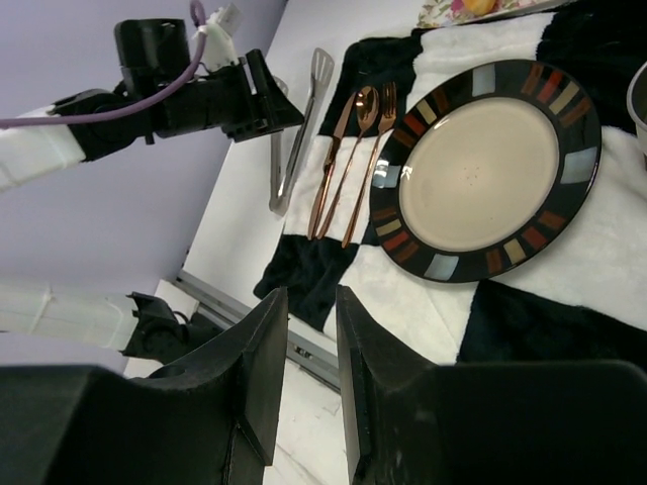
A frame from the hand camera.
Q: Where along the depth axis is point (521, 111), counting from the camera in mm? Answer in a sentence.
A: It's 364mm away.
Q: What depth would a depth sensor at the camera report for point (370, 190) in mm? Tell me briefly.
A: About 457mm from the camera.
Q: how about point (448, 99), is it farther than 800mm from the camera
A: Nope.
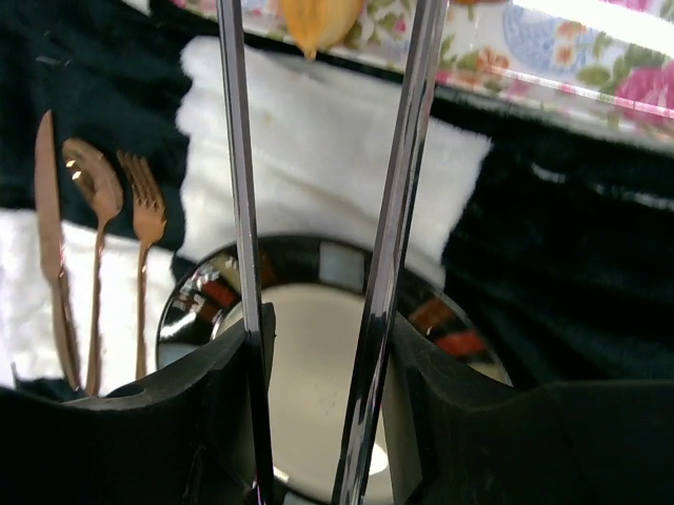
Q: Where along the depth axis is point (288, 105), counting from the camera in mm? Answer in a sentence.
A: It's 196mm away.
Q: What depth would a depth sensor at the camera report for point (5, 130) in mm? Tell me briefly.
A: About 265mm from the camera.
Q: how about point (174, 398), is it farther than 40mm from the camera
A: Yep.
